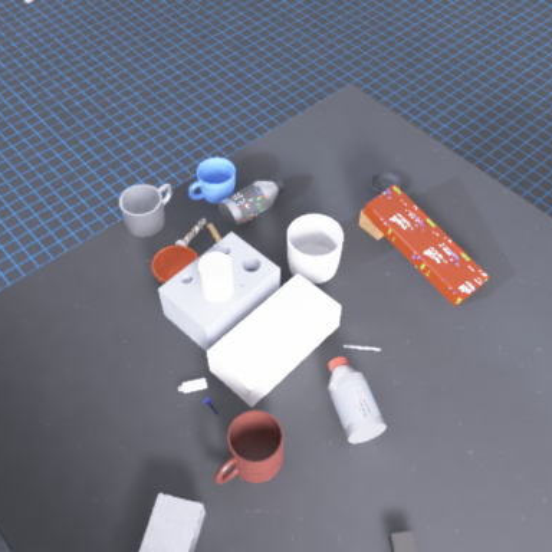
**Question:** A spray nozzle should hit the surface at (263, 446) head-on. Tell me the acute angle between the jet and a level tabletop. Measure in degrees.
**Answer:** 90

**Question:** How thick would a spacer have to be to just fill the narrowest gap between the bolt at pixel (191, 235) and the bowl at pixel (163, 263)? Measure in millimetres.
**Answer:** 13

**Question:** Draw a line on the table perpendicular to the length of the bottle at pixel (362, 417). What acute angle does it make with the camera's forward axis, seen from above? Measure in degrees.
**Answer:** 73

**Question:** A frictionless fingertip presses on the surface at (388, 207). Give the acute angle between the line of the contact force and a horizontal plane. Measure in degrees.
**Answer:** 79

